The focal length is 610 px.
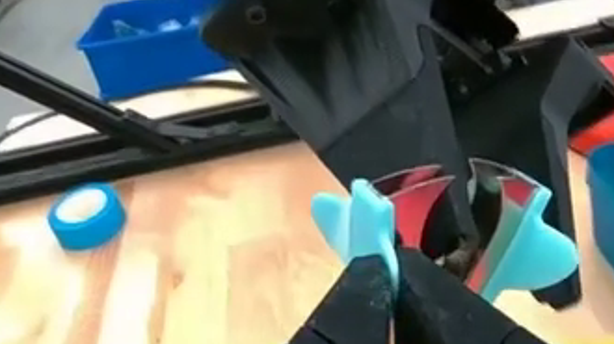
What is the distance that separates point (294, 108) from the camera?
0.178 m

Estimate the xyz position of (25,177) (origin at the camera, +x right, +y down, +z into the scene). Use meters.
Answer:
(-0.244, 0.005, 0.529)

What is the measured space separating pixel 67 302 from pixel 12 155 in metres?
0.190

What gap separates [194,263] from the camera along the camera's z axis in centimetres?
42.9

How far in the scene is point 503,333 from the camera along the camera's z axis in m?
0.071

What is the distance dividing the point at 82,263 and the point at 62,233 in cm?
2.9

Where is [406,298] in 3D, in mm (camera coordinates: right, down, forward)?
(15, 18, 87)

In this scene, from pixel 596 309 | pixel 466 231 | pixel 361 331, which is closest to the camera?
pixel 361 331

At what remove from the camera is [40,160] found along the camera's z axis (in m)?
0.547

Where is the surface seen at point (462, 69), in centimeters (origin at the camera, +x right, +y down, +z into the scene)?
(5.1, -3.4, 19.6)

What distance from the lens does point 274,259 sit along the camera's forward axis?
41.9 centimetres

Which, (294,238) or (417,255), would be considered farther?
(294,238)

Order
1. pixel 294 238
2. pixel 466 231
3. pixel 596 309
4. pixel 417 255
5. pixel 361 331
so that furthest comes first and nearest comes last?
pixel 294 238 > pixel 596 309 > pixel 466 231 > pixel 417 255 > pixel 361 331

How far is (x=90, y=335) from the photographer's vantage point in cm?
39.5

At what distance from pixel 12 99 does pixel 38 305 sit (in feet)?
1.027

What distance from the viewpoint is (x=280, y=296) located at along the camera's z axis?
0.394 metres

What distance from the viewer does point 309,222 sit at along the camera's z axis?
44.1 cm

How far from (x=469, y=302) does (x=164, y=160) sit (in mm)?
467

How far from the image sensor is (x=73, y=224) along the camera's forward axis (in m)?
0.453

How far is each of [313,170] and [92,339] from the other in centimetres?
20.5

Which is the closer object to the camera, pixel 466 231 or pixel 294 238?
pixel 466 231

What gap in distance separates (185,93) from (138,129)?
10.2 centimetres
